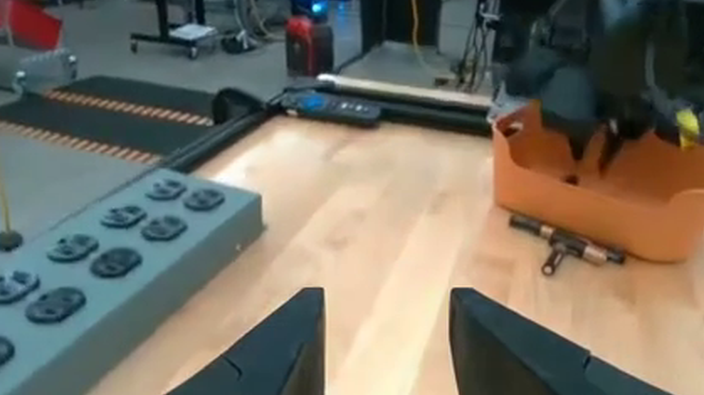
> Would the gripper be moving toward the orange plastic tray near (640, 205) if it traveled left?
no
> Name the horizontal side of the gripper, as seen in the picture, where the grey power strip is.
left
> Would the fingertips go beyond being level with the grey power strip if the gripper moved 35 centimetres the way it points?
yes
